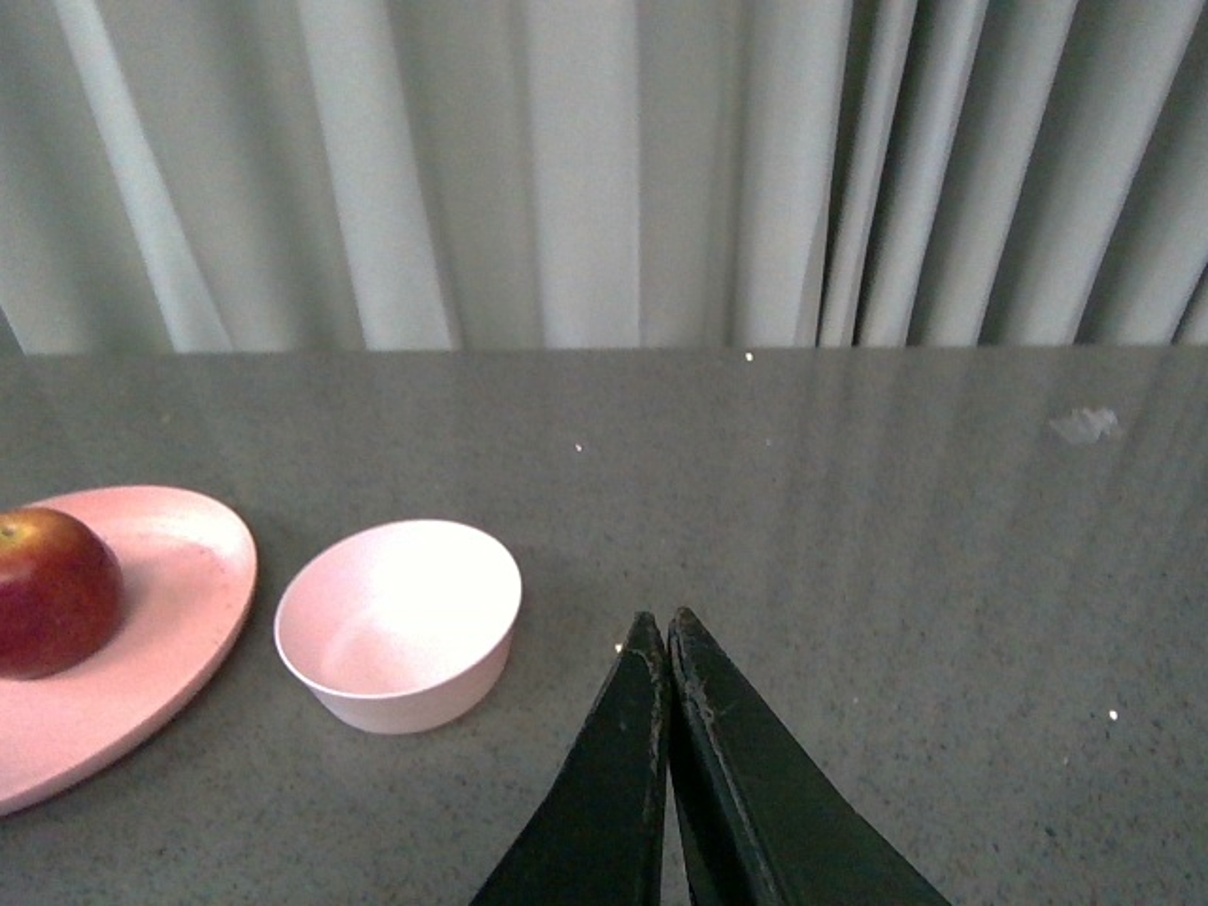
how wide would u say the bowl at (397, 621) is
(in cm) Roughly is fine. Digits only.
12
